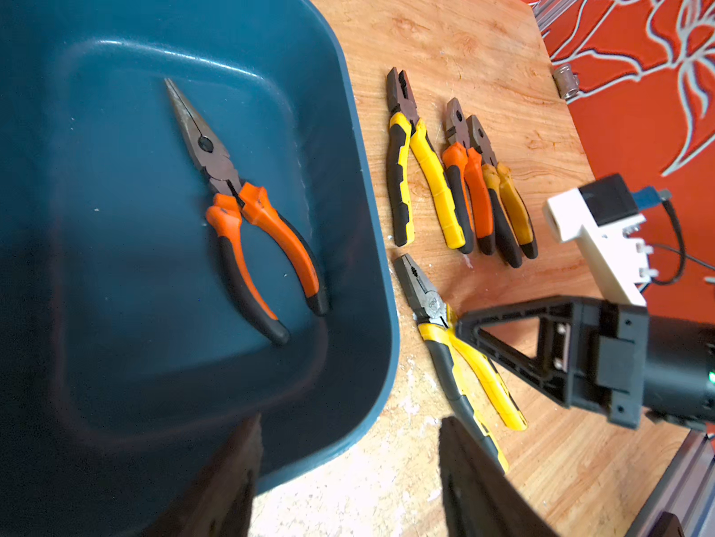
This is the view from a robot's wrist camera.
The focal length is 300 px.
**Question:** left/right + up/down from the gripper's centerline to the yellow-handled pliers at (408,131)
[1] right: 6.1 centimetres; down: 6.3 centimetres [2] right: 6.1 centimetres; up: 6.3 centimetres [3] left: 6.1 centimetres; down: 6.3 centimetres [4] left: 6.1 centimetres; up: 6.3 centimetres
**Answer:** [2] right: 6.1 centimetres; up: 6.3 centimetres

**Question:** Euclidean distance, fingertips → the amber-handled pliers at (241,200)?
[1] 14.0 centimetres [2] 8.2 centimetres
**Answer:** [1] 14.0 centimetres

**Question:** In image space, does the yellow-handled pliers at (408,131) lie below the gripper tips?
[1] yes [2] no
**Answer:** [2] no

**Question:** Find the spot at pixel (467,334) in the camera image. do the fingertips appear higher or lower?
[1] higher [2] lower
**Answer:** [2] lower

